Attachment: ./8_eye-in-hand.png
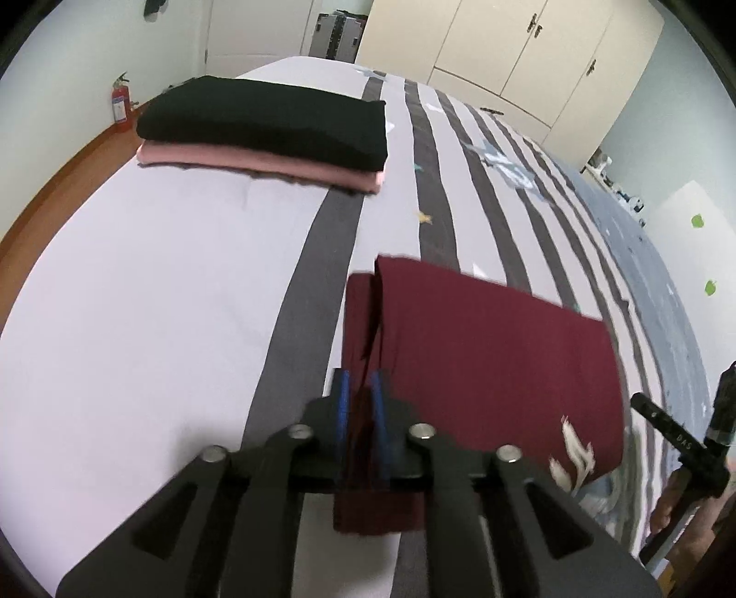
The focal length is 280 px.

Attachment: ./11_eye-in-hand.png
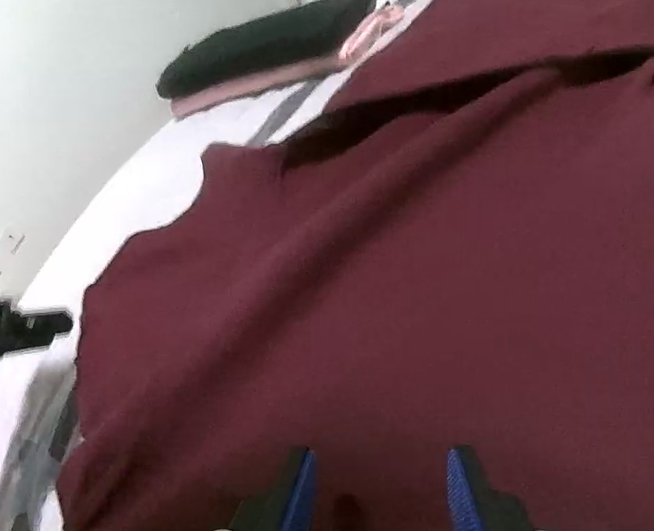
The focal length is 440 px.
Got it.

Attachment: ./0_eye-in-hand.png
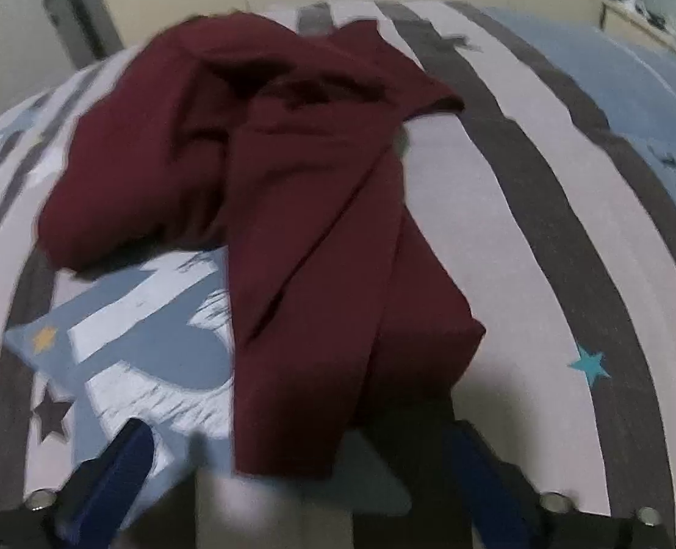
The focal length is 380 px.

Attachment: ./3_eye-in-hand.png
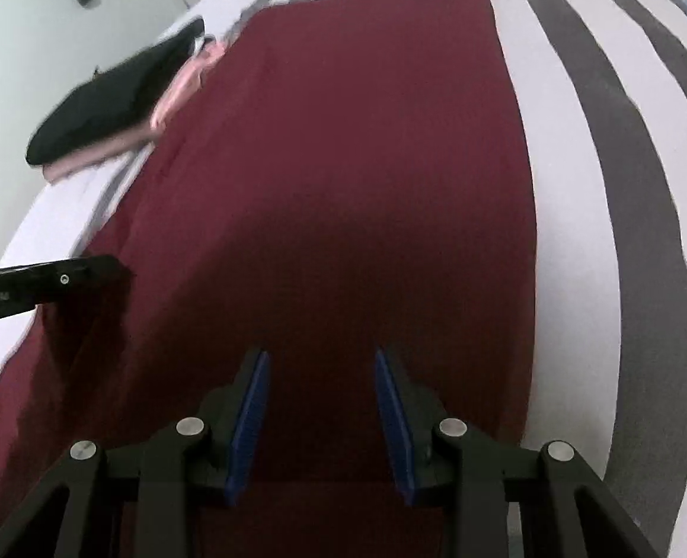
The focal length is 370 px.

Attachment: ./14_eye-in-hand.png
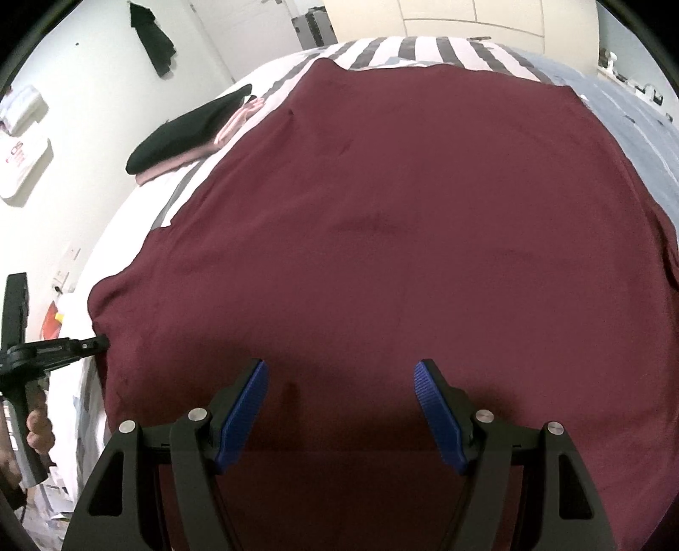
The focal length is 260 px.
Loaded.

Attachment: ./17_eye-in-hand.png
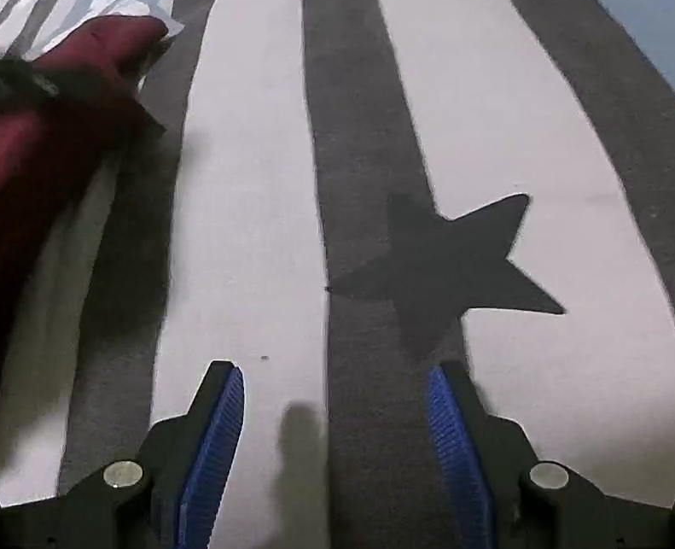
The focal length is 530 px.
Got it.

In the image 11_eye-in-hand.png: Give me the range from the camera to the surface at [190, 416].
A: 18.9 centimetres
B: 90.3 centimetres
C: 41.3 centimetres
A

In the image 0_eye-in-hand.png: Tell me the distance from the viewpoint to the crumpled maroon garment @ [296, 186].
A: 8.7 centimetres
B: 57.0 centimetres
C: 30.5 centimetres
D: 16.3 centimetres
D

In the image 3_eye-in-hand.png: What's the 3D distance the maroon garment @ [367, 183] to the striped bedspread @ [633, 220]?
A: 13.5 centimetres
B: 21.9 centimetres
A

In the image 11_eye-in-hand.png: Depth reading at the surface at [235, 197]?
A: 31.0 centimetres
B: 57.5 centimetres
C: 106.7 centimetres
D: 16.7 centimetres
A

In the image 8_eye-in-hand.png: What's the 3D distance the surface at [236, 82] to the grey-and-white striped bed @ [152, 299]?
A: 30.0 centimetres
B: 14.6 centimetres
A

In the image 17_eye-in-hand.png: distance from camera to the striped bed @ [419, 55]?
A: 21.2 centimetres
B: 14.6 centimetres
A

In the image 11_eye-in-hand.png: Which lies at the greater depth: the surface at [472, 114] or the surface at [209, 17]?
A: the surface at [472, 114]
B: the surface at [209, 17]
B

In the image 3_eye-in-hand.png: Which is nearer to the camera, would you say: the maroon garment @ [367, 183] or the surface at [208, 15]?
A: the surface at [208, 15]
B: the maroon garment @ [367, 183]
B

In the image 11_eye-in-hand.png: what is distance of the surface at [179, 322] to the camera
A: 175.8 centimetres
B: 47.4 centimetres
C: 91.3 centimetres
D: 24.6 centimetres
D

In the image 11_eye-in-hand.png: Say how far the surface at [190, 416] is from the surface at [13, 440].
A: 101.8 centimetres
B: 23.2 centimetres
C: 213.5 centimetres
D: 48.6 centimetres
B

